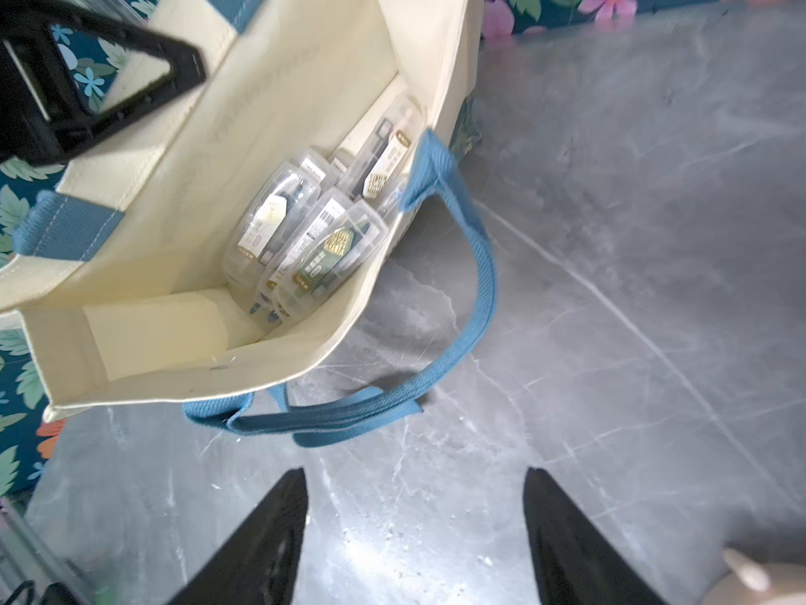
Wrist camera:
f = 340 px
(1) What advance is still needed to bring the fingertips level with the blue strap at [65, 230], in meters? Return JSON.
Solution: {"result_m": 0.120}
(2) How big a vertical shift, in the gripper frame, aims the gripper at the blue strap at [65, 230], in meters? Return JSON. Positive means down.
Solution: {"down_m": -0.034}
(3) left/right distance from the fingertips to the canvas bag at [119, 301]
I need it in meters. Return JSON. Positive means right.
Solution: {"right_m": -0.219}
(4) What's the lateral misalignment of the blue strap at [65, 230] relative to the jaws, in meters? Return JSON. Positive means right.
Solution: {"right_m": -0.190}
